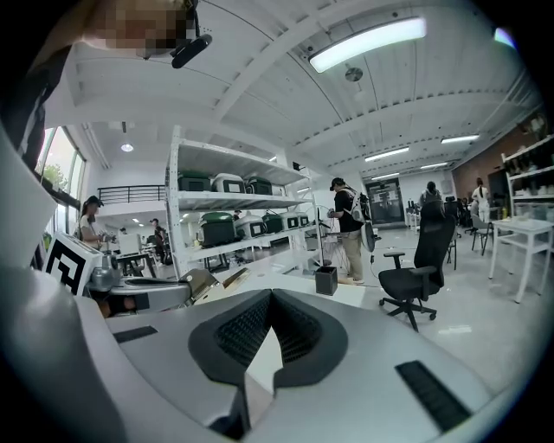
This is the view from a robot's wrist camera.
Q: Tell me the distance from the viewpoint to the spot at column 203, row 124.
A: Estimated at 1.329 m.
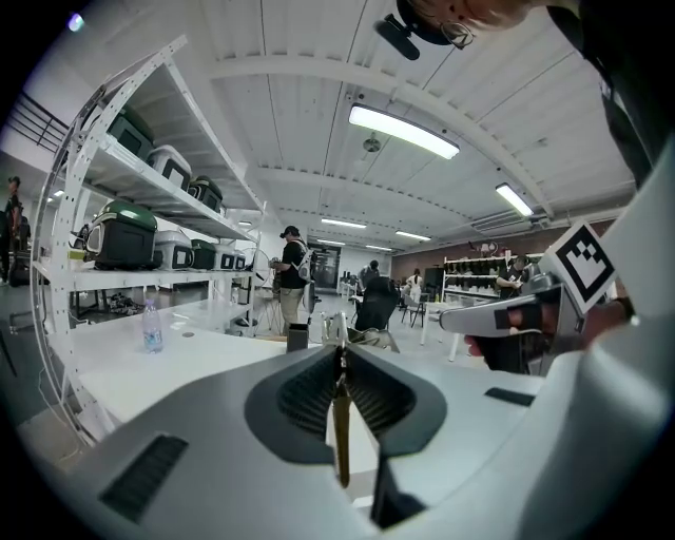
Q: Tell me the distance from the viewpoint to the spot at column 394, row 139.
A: Estimated at 1.544 m.
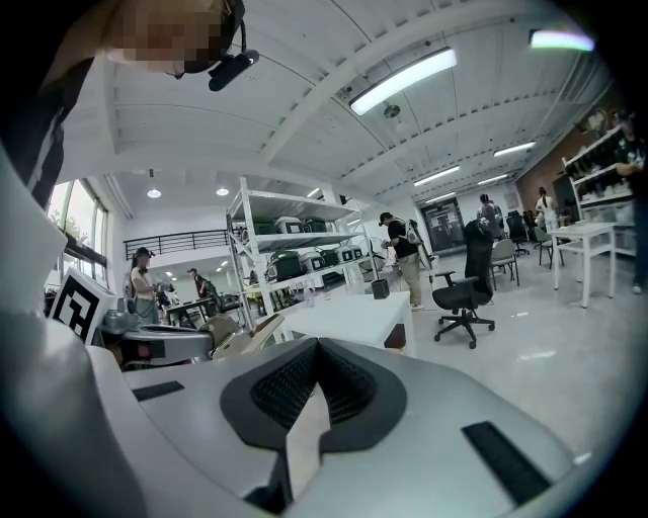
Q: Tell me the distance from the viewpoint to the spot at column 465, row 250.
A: Estimated at 4.199 m.
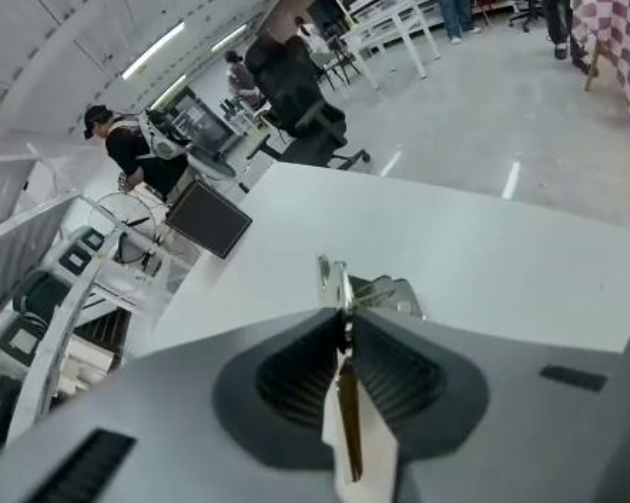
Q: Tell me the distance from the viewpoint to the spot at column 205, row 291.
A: Estimated at 0.372 m.
